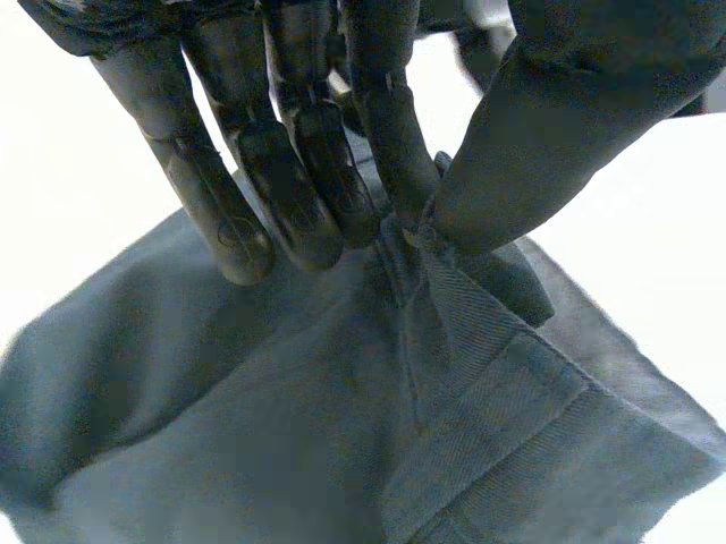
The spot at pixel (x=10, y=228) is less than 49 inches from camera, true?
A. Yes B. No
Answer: A. Yes
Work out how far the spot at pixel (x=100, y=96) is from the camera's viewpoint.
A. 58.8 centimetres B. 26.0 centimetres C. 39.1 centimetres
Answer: A. 58.8 centimetres
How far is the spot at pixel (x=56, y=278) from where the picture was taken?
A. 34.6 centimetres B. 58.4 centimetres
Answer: B. 58.4 centimetres
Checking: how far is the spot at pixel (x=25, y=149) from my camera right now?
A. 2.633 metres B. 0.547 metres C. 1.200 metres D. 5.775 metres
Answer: B. 0.547 metres
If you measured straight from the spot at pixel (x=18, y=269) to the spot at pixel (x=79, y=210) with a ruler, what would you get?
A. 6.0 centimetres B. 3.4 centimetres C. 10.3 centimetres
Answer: C. 10.3 centimetres
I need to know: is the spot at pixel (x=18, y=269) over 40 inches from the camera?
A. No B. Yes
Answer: A. No
